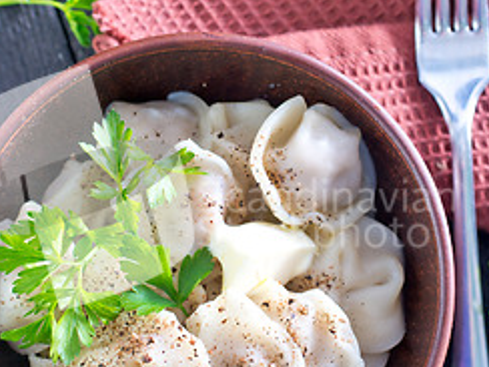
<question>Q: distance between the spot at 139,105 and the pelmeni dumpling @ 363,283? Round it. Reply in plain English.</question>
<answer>Close to 3in.</answer>
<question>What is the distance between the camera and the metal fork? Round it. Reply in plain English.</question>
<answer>It's 17in away.</answer>
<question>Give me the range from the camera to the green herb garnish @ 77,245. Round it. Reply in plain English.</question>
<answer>15in, roughly.</answer>
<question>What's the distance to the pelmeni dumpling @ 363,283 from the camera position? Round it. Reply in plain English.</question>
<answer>I'd estimate 16in.</answer>
